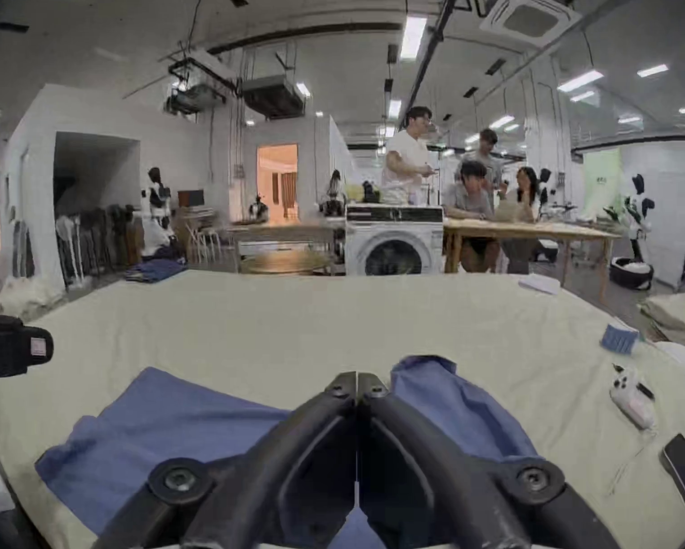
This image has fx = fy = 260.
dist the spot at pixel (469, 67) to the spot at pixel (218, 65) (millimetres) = 6879
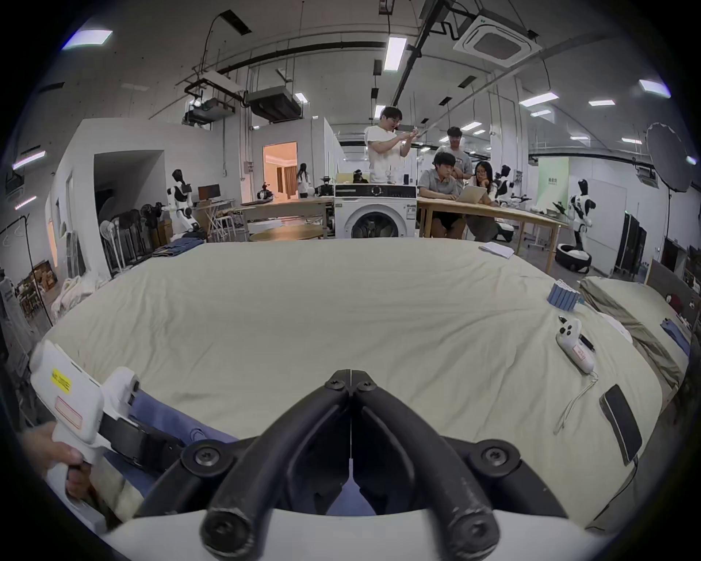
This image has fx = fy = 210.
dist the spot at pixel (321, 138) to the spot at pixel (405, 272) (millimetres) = 6226
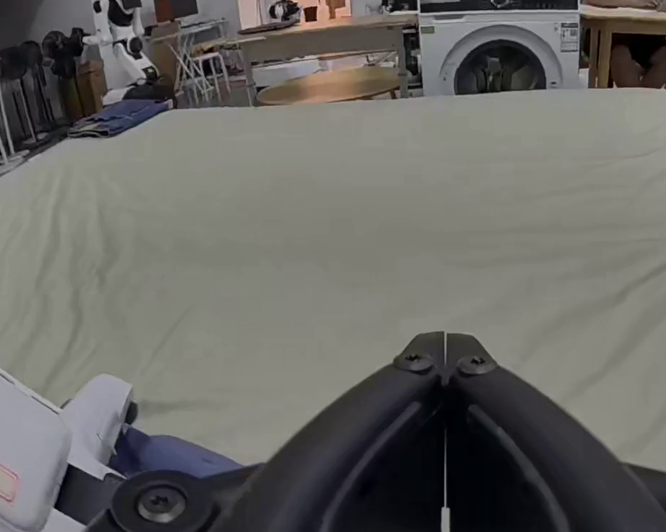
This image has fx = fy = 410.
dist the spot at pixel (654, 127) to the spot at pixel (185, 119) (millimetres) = 1147
